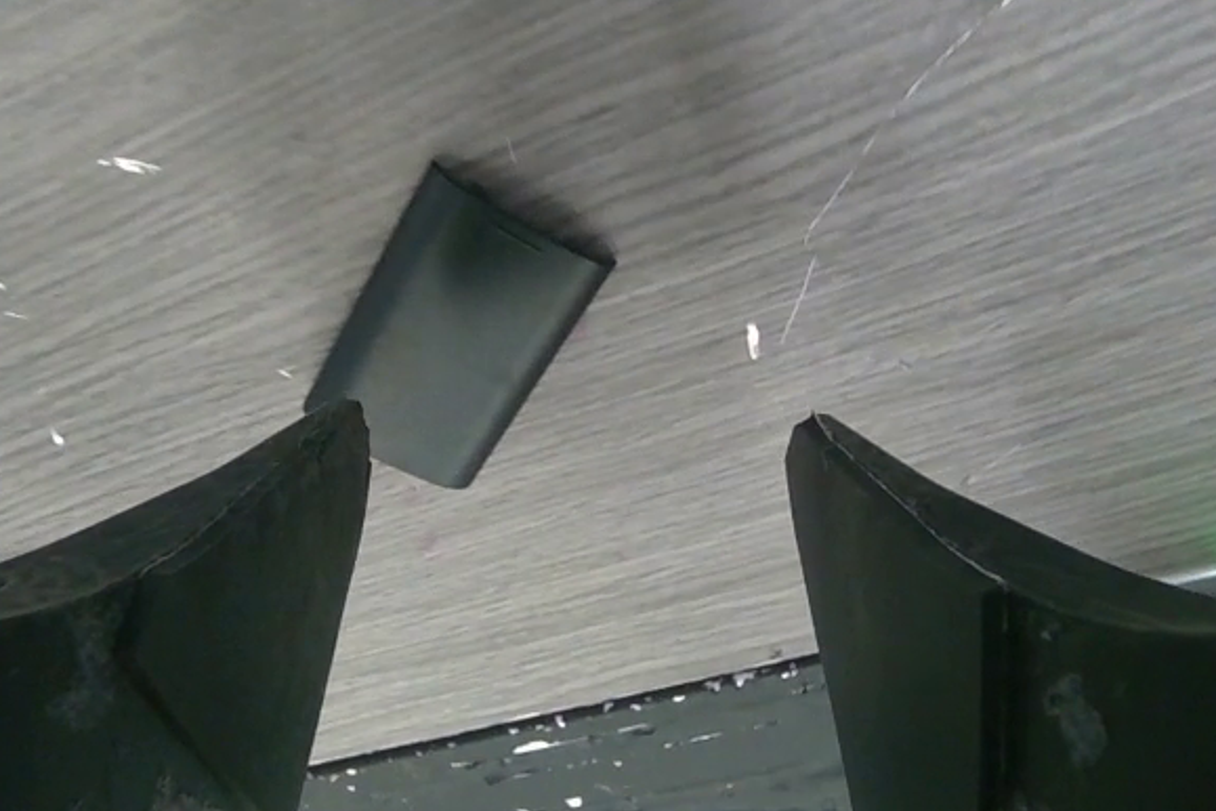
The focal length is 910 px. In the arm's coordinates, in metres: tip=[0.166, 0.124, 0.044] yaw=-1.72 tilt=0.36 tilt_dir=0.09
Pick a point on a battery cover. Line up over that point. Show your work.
Battery cover: at (460, 326)
Going straight down, the gripper lands at: (597, 315)
Gap right in the picture ~ -0.026 m
Gap up in the picture ~ -0.001 m
Picture right, in the arm's axes = (cos(yaw), sin(yaw)) = (cos(-1.72), sin(-1.72)) = (-0.149, -0.989)
Picture up, in the arm's axes = (-sin(yaw), cos(yaw)) = (0.989, -0.149)
Move = gap right * picture right + gap up * picture up = -0.026 * (-0.149, -0.989) + (-0.001) * (0.989, -0.149) = (0.003, 0.026) m
Target = tip + move = (0.166, 0.124) + (0.003, 0.026) = (0.169, 0.150) m
Length of the move = sqrt(0.003**2 + 0.026**2) = 0.026 m
Lined up before moving (within 0.02 m)? 0.026 >= 0.02, so no
